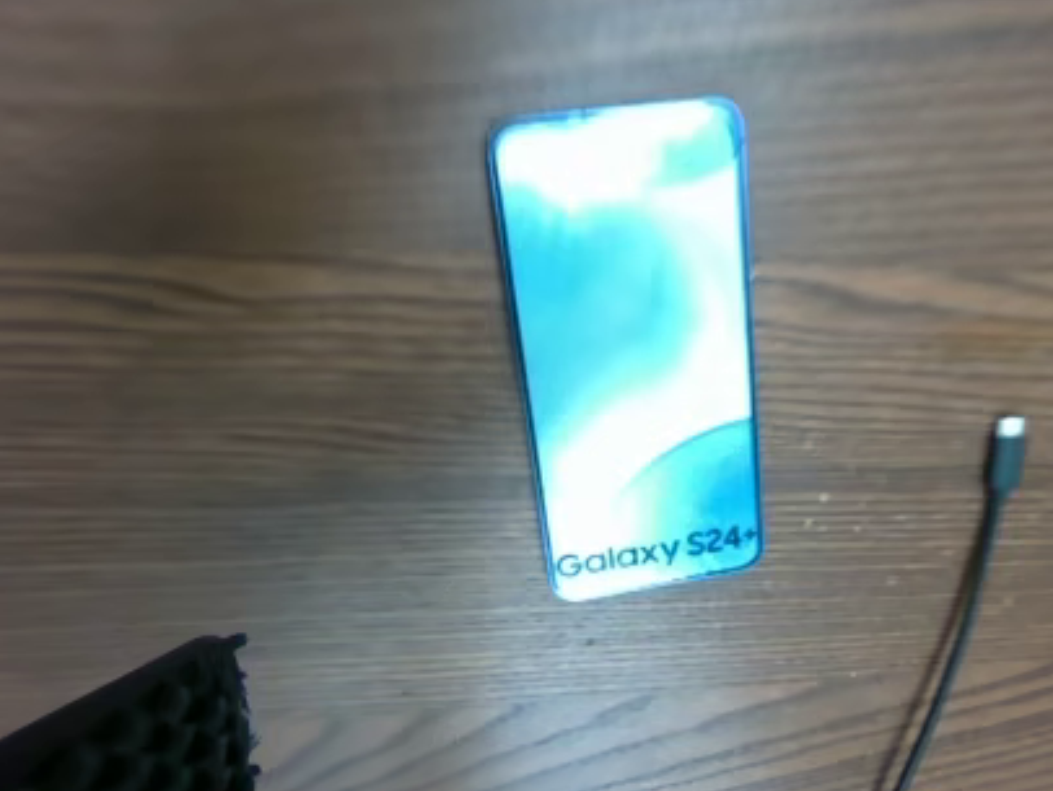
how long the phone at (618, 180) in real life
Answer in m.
0.159 m

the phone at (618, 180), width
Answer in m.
0.075 m

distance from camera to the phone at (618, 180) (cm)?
25.4 cm

